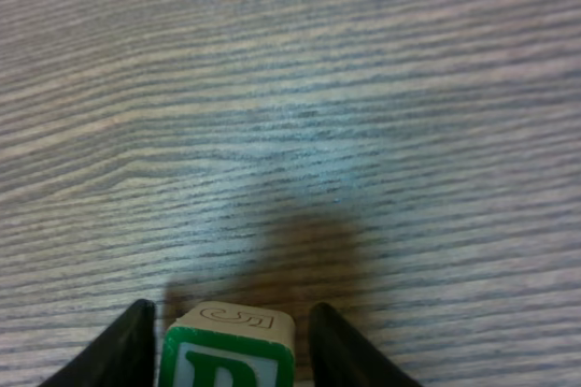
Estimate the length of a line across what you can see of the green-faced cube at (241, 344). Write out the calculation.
Actual size ≈ 2.9 cm
Edge pixels: (164, 344), (293, 344)
Size in the image = 293 − 164 = 129 px
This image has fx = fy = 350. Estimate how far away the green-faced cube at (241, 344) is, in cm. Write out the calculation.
Depth = focal length × actual size / size in the image = 350 × 2.9 / 129 = 7.9 cm
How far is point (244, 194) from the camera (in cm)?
11.2
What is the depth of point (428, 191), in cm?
10.4
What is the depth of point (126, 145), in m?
0.12
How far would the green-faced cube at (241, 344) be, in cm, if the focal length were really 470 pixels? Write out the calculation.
Depth = focal length × actual size / size in the image = 470 × 2.9 / 129 = 10.6 cm
